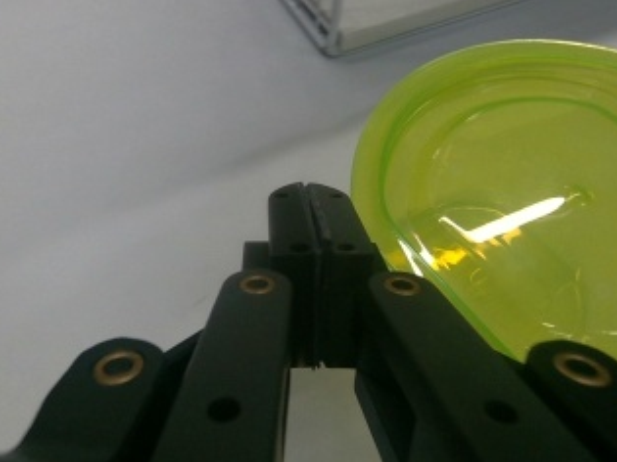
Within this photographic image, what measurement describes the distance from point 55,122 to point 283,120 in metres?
0.10

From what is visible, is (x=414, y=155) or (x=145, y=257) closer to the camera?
(x=145, y=257)

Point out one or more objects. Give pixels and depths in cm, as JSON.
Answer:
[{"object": "green lid", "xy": [547, 206], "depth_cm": 17.0}]

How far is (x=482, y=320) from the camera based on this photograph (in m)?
0.14

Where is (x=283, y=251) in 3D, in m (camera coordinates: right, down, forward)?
(-0.005, 0.004, 0.088)

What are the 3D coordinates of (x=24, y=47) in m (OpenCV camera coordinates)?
(-0.144, -0.093, 0.203)

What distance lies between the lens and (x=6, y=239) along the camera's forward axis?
15.3 centimetres

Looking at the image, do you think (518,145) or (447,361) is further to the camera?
(518,145)

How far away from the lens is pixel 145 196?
165 millimetres

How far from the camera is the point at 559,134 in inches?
7.25

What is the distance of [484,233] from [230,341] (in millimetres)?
124

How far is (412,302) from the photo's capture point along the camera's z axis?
0.08 metres

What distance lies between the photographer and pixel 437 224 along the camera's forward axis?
162 millimetres

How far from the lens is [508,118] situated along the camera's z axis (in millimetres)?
185

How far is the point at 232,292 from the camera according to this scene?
0.253 ft

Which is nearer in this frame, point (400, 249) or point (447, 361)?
point (447, 361)

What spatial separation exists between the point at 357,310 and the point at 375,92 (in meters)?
0.14

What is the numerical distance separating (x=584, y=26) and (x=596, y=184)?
112 mm
